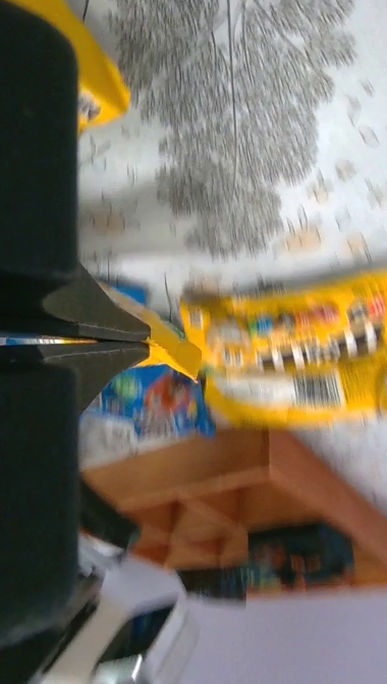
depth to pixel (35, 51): 3cm.
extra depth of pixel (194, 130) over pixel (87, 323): 9cm.
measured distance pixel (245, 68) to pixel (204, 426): 24cm.
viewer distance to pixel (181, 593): 69cm.
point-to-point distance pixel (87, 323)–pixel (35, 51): 6cm.
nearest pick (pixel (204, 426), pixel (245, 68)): Pixel (245, 68).
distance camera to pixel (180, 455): 37cm.
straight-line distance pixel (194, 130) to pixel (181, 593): 70cm.
